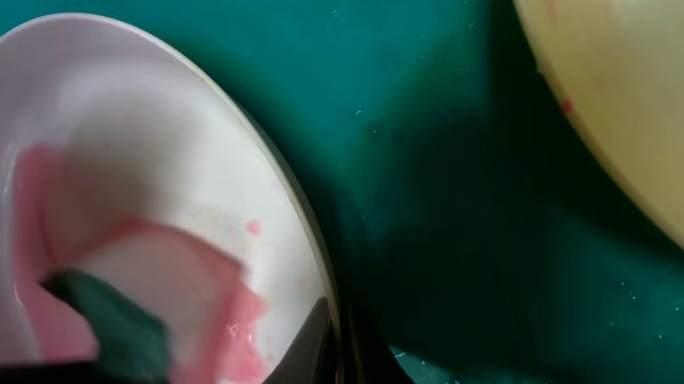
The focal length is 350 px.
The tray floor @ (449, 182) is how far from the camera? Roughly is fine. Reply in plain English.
Close to 8 cm.
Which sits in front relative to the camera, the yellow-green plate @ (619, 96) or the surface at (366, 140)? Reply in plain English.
The yellow-green plate @ (619, 96) sits closer.
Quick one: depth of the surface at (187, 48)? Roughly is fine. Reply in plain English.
I'd say 11 cm.
